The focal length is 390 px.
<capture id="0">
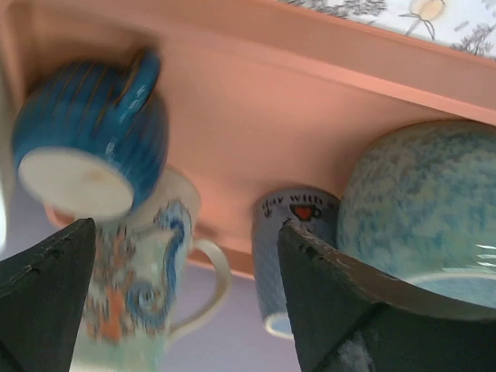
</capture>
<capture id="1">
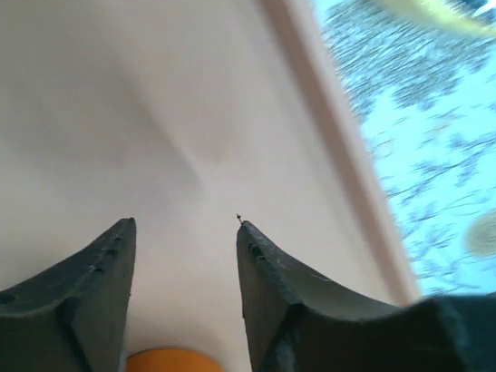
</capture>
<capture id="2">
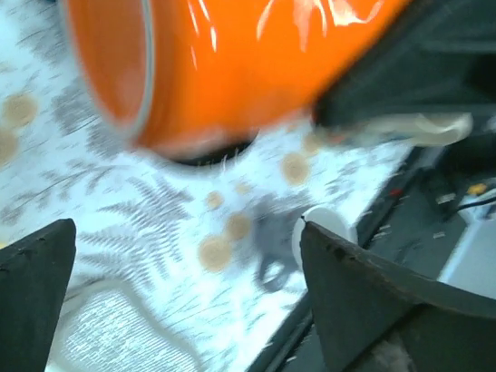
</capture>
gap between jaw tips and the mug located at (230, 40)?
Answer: ~77 millimetres
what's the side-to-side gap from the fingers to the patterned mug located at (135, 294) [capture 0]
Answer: Left by 30 millimetres
